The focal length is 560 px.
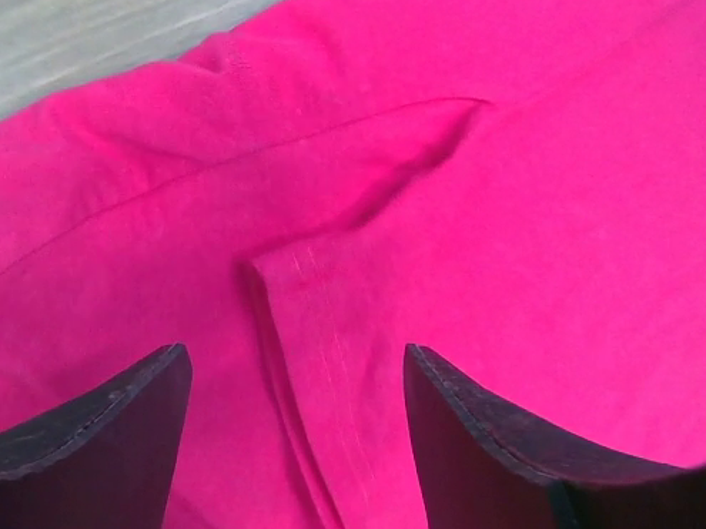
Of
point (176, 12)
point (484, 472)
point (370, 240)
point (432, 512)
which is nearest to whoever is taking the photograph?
point (484, 472)

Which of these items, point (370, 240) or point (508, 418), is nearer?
point (508, 418)

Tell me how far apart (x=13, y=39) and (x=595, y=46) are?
234 millimetres

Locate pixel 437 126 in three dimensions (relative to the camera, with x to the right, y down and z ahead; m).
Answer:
(0.034, -0.056, 0.232)

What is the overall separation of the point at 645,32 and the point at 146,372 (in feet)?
0.887

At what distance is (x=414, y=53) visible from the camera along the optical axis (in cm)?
21.8

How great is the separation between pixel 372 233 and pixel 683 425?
213 mm

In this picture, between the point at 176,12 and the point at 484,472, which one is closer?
the point at 484,472

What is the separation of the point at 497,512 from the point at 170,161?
5.99 inches

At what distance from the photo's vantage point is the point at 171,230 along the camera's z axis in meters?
0.190

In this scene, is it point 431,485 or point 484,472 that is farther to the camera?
point 431,485

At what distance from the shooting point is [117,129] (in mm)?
176

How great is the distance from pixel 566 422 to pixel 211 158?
0.208 m

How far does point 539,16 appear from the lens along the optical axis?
0.243 metres

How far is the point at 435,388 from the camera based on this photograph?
0.375 feet

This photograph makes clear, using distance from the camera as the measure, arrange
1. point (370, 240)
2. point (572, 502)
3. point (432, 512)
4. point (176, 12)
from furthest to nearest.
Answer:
point (370, 240) > point (176, 12) > point (432, 512) > point (572, 502)

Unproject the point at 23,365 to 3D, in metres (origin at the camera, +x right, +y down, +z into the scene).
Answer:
(-0.108, 0.033, 0.173)

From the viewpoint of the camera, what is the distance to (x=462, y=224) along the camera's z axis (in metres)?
0.242

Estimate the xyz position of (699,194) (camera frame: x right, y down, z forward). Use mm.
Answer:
(175, -35, 294)

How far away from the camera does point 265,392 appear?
21.5cm

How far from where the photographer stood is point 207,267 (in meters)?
0.198

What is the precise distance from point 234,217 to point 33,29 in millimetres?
89

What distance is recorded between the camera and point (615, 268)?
0.277 m
